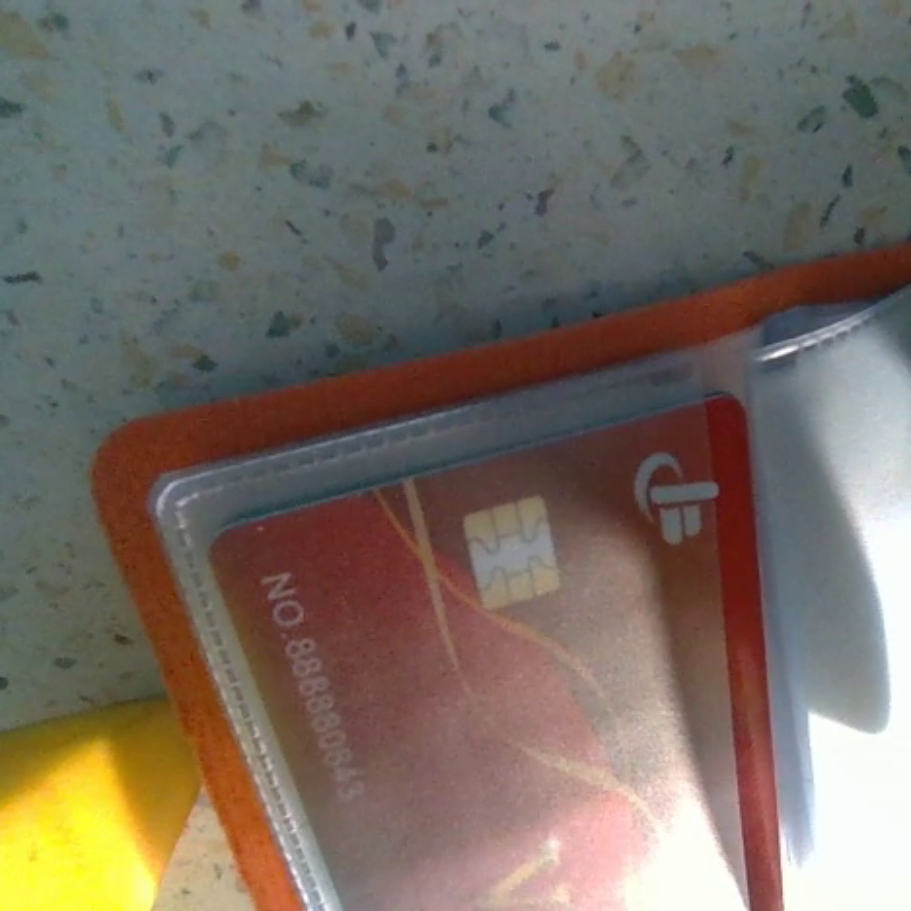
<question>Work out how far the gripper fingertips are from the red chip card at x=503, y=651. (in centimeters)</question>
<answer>About 2.0cm.</answer>
